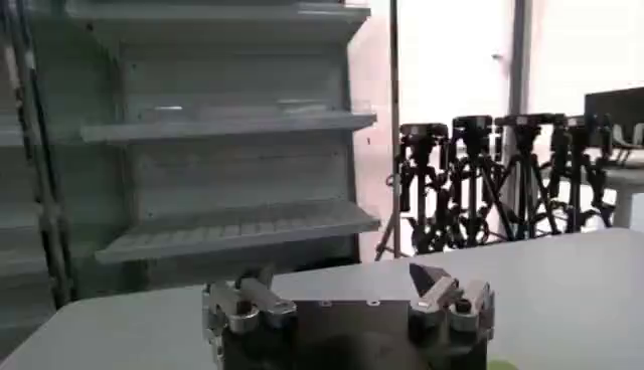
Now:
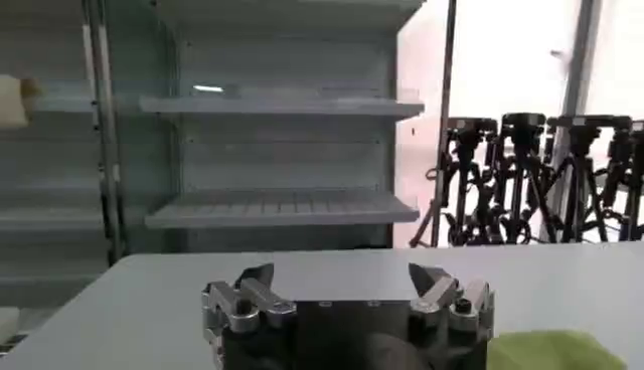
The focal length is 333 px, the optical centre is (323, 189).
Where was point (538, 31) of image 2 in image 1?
[478, 38]
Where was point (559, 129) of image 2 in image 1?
[506, 128]
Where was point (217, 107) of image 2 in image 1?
[169, 130]
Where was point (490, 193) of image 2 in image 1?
[447, 196]
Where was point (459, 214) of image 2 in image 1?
[420, 217]
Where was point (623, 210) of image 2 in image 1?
[567, 200]
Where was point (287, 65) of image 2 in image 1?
[239, 83]
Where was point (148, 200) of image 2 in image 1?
[98, 233]
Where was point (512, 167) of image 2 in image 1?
[466, 168]
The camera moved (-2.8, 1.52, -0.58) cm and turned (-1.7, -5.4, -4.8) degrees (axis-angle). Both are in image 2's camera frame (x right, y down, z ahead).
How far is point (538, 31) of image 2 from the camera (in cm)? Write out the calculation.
In image 1: (478, 38)
Lens distortion: small
Without the rotation = (478, 38) rotated by (1.7, 5.4, 4.8) degrees = (534, 33)
Disparity in x = 534 - 538 = -4 px, too small to triangulate
Estimated depth ≈ 171.0 cm
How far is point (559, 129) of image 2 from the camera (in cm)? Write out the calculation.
In image 1: (506, 128)
Lens distortion: small
Without the rotation = (506, 128) rotated by (1.7, 5.4, 4.8) degrees = (556, 132)
Disparity in x = 556 - 559 = -3 px, too small to triangulate
Estimated depth ≈ 152.3 cm
